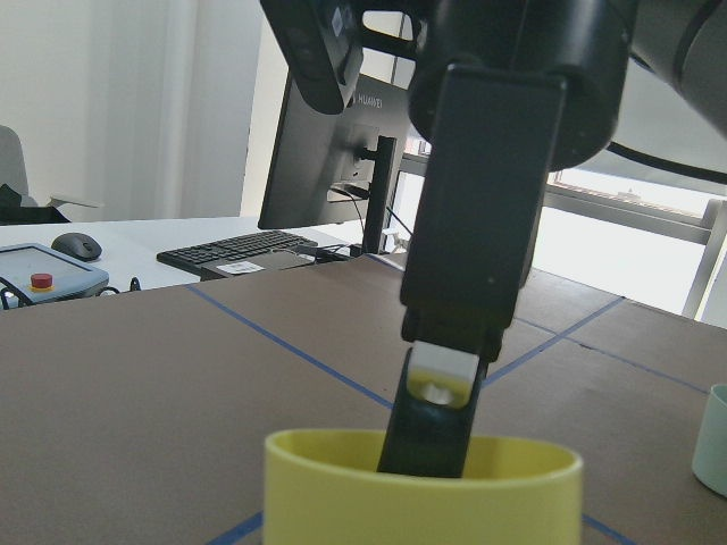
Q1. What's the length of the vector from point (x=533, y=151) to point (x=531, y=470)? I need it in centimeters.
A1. About 9.3 cm

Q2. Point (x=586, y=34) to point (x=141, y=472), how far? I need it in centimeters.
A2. About 38.0 cm

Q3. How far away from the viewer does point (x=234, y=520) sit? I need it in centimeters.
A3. About 34.9 cm

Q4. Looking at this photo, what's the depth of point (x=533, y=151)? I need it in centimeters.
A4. About 12.6 cm

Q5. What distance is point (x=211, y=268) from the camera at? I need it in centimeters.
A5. About 90.4 cm

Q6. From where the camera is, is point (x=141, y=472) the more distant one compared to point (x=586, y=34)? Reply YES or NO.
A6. YES

